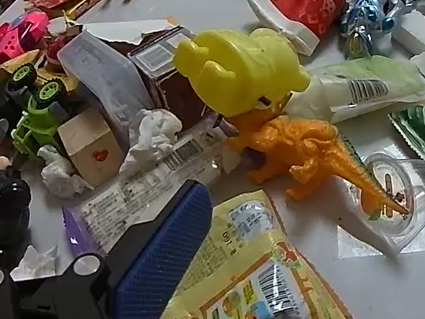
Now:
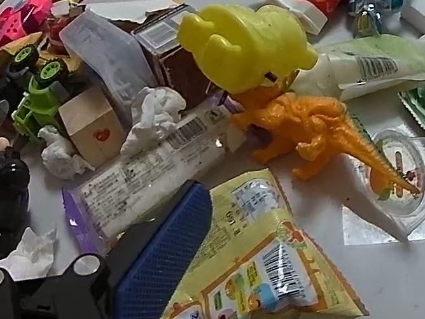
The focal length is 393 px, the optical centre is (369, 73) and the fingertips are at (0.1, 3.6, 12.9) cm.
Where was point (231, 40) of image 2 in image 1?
[226, 66]
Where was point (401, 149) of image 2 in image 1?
[390, 171]
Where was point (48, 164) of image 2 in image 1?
[47, 183]
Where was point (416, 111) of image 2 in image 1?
[406, 132]
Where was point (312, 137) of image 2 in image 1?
[305, 160]
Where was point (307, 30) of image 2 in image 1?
[300, 52]
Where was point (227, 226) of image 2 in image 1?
[224, 245]
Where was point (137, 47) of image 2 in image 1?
[133, 69]
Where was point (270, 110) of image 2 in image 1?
[264, 133]
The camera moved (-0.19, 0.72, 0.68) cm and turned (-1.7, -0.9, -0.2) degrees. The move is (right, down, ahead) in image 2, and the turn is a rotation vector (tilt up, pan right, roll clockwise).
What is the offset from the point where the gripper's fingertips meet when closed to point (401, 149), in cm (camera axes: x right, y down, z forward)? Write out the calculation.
Match in image 1: (390, 171)
Lens distortion: too large to triangulate
Estimated depth ≈ 20.0 cm
Right of the camera = (x − centre x) × depth ÷ focal length = (401 − 369) × 20.0 ÷ 393 = 1.6 cm
Down from the camera = (y − centre y) × depth ÷ focal length = (149 − 73) × 20.0 ÷ 393 = 3.9 cm
Offset = (right, down, depth) − fingertips = (1.6, 3.9, 20.0) − (0.1, 3.6, 12.9) = (1.5, 0.3, 7.1) cm
Between the fingers? no
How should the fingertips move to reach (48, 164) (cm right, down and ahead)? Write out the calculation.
Match in image 1: (47, 183)
Lens distortion: too large to triangulate
Estimated depth ≈ 18.3 cm
Right of the camera ≈ -20.6 cm
Down from the camera ≈ 5.8 cm
Offset = (right, down, depth) − fingertips = (-20.6, 5.8, 18.3) − (0.1, 3.6, 12.9) = (-20.7, 2.2, 5.4) cm
Between the fingers? no
